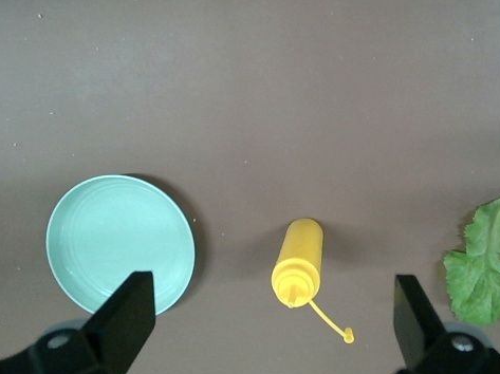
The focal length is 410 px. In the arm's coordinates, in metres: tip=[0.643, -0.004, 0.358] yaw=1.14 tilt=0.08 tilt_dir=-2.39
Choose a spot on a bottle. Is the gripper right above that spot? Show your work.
Bottle: pixel (296, 275)
Where the gripper would land: (315, 157)
Gap right in the picture: about -0.013 m
Gap up in the picture: about -0.092 m
Picture right, in the arm's axes = (cos(yaw), sin(yaw)) = (cos(1.14), sin(1.14)) = (0.418, 0.909)
Picture up, in the arm's axes = (-sin(yaw), cos(yaw)) = (-0.909, 0.418)
Move = gap right * picture right + gap up * picture up = -0.013 * (0.418, 0.909) + (-0.092) * (-0.909, 0.418) = (0.078, -0.050) m
Goal = tip + move = (0.643, -0.004) + (0.078, -0.050) = (0.721, -0.054) m
Length of the move = sqrt(0.078^2 + (-0.050)^2) = 0.093 m
Lined up (within 0.02 m)? 0.093 >= 0.02, so no
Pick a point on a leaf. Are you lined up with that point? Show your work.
Leaf: pixel (491, 283)
Where the gripper would land: (315, 157)
Gap right in the picture: about 0.221 m
Gap up in the picture: about -0.163 m
Picture right, in the arm's axes = (cos(yaw), sin(yaw)) = (cos(1.14), sin(1.14)) = (0.418, 0.909)
Picture up, in the arm's axes = (-sin(yaw), cos(yaw)) = (-0.909, 0.418)
Move = gap right * picture right + gap up * picture up = 0.221 * (0.418, 0.909) + (-0.163) * (-0.909, 0.418) = (0.241, 0.133) m
Goal = tip + move = (0.643, -0.004) + (0.241, 0.133) = (0.884, 0.129) m
Length of the move = sqrt(0.241^2 + 0.133^2) = 0.275 m
Lined up (within 0.02 m)? 0.275 >= 0.02, so no
